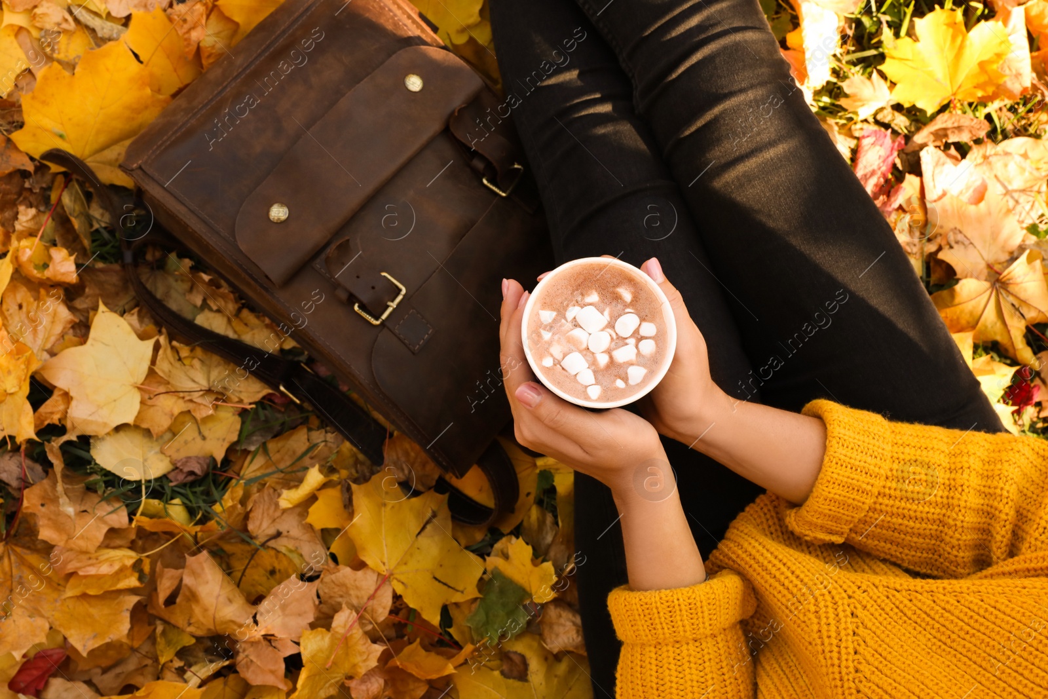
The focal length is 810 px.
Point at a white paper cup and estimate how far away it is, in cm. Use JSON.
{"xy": [665, 320], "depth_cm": 47.4}
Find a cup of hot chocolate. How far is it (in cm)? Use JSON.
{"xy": [598, 332], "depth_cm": 48.4}
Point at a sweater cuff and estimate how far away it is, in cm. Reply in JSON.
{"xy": [681, 610], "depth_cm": 48.7}
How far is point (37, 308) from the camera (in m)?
0.686
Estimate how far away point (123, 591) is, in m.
0.668
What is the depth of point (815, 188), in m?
0.586
